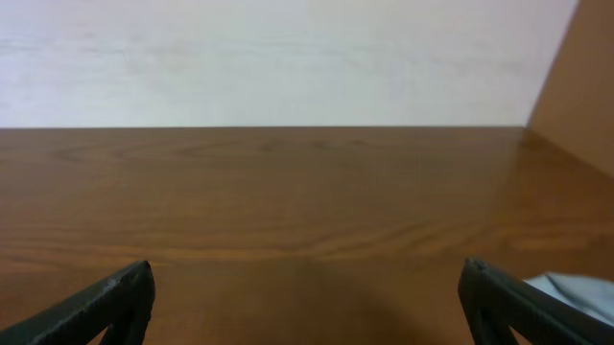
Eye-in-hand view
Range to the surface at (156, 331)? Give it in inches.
I'd estimate 9.8 in.

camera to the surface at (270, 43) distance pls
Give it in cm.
53.2 cm, roughly.

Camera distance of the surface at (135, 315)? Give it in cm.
About 8.6 cm from the camera.

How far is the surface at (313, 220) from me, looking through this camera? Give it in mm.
374 mm from the camera.

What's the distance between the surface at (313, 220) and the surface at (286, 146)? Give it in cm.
I'd say 20.2 cm.

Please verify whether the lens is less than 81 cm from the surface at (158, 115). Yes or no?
yes

